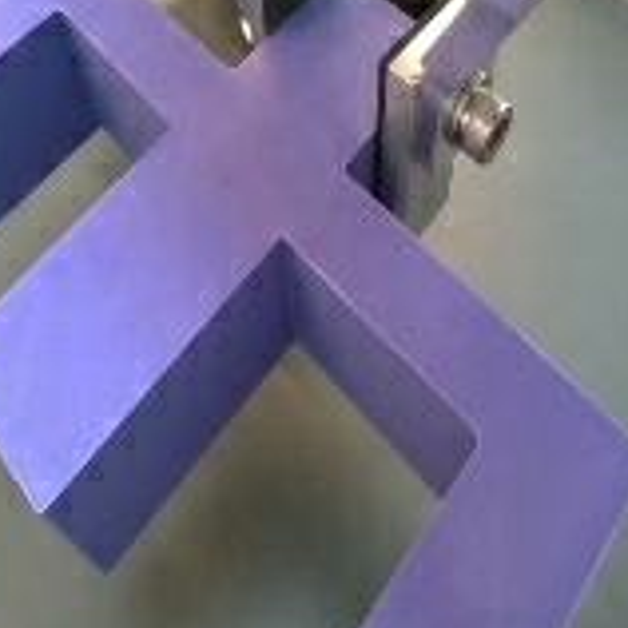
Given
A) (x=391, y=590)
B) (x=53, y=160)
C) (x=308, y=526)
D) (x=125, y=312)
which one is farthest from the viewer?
(x=308, y=526)

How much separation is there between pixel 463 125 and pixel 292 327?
0.161 feet

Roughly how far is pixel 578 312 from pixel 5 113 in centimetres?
18.7

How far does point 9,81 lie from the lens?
149 mm

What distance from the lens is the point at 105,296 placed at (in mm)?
116

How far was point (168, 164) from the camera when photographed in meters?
0.128

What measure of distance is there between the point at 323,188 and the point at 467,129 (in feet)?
0.096

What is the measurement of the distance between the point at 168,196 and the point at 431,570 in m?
0.073

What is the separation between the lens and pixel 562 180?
24.6 cm

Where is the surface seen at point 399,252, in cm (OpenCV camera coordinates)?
(1.6, -0.9, 11.7)

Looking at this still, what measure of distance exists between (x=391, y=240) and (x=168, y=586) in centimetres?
11.3

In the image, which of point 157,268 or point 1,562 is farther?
point 1,562

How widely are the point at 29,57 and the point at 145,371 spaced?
0.079m

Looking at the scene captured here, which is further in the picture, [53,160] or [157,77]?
[53,160]

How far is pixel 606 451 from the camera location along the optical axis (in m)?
0.100

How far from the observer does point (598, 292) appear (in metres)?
0.224

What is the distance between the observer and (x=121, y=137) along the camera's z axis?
0.163 meters

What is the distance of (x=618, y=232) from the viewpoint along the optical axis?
9.23 inches

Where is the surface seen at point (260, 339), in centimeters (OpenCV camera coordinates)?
(-1.1, 0.4, 13.0)

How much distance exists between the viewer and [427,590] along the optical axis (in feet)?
0.306

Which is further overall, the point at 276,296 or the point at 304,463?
the point at 304,463

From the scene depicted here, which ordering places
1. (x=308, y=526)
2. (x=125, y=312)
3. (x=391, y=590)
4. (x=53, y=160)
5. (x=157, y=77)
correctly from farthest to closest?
(x=308, y=526), (x=53, y=160), (x=157, y=77), (x=125, y=312), (x=391, y=590)

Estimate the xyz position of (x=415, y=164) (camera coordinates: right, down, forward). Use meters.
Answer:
(0.021, -0.024, 0.130)
